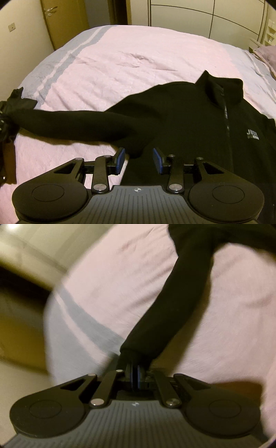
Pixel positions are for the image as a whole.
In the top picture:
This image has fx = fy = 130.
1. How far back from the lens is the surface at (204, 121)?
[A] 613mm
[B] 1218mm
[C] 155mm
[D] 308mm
D
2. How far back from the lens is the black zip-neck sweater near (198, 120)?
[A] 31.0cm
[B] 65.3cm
A
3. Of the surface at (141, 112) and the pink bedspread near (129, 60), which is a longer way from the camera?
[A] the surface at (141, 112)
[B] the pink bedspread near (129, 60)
B
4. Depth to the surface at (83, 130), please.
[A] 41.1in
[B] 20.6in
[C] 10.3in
C
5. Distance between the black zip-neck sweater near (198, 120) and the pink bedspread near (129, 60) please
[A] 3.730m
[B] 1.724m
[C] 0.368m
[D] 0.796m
C
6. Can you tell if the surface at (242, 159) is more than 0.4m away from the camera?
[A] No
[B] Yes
A
